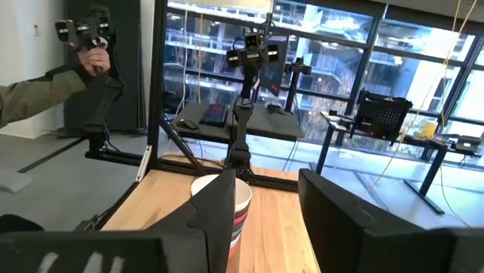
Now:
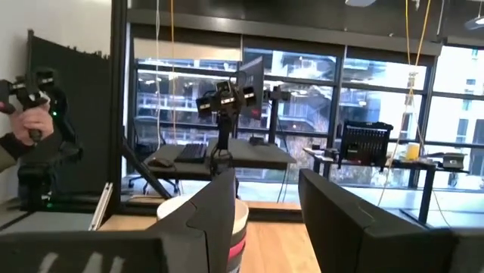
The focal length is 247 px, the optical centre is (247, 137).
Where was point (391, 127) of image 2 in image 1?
[410, 104]
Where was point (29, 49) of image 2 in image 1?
out of view
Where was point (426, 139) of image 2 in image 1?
[453, 114]
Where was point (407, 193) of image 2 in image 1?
[416, 165]
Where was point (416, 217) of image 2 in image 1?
[417, 189]
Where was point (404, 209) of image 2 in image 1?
[408, 180]
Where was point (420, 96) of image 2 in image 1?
[458, 68]
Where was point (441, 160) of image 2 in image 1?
[456, 141]
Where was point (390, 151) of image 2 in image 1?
[406, 125]
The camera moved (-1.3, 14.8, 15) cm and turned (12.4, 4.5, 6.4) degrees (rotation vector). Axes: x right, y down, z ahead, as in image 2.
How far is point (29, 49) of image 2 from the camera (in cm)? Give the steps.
Match in image 1: out of view, so can't triangulate
Depth ≈ 267.7 cm
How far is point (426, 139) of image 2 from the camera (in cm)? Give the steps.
Match in image 1: (453, 114)
Lens distortion: small
Corrected for the turn = (453, 114) rotated by (-12.4, -4.5, -6.4) degrees = (420, 147)
Parallax in y = 147 - 139 = 8 px, too small to triangulate
Depth ≈ 442.2 cm
